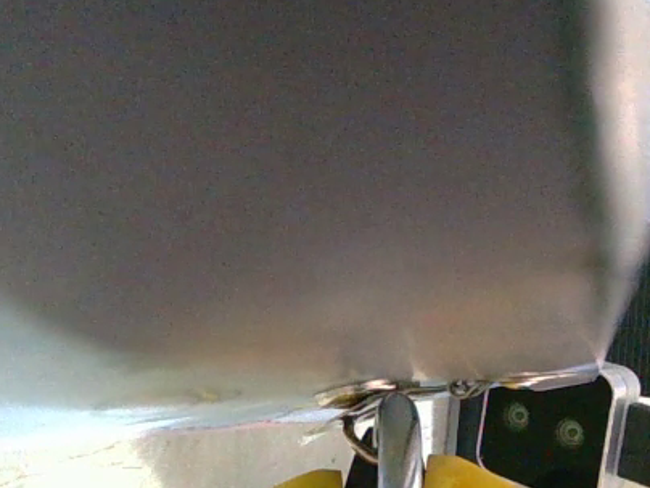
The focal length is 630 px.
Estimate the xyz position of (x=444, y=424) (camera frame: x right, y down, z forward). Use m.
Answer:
(0.093, 0.139, 0.477)

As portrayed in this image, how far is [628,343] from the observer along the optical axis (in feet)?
1.456

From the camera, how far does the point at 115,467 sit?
162mm

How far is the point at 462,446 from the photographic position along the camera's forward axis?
0.483 m

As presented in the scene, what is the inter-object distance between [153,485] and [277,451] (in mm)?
71

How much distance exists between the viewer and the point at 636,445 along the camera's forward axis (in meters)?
0.158

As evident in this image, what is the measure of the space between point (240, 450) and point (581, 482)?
111mm

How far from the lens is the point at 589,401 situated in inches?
6.27

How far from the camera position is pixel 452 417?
1.589 feet

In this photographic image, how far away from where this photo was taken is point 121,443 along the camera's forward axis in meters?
0.163

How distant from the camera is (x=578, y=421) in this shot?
0.161 metres

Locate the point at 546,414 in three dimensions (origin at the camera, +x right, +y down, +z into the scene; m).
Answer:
(0.061, 0.047, 0.168)

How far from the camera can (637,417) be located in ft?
0.517

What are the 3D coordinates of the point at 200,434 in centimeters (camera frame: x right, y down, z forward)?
(-3.8, 5.8, 19.4)
